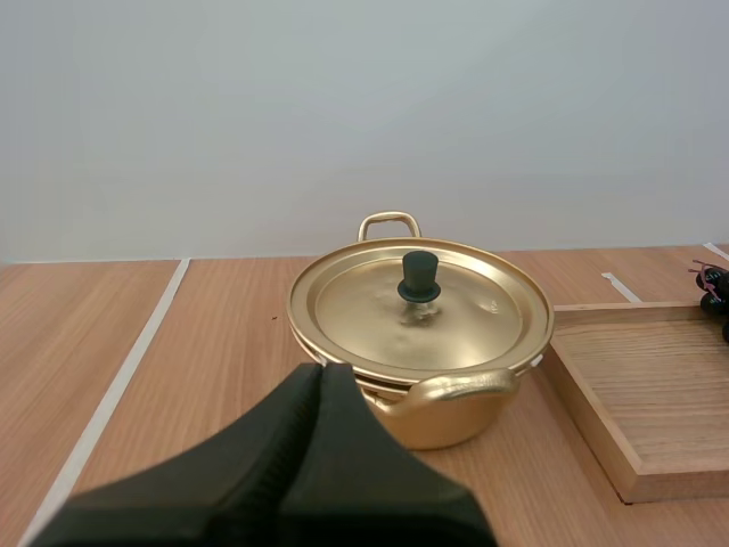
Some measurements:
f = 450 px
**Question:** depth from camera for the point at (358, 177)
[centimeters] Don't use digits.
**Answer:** forty-five centimetres

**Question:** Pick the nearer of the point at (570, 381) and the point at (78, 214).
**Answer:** the point at (570, 381)

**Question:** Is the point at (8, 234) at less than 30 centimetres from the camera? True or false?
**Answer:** false

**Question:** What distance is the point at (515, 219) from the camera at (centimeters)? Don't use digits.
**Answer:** forty-nine centimetres

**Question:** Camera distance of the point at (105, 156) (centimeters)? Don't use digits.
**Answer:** forty-two centimetres

